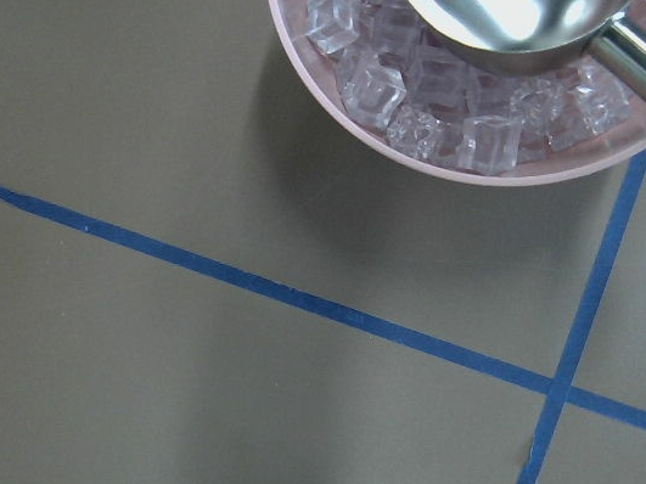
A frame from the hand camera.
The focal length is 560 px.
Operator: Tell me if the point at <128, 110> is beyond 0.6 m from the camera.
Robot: no
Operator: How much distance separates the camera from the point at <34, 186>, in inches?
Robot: The depth is 13.4 in.
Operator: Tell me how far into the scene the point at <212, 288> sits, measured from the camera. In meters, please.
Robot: It's 0.332 m away.
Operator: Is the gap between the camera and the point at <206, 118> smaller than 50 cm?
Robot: yes
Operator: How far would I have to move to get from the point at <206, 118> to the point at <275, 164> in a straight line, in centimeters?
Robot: My estimate is 5.0 cm.
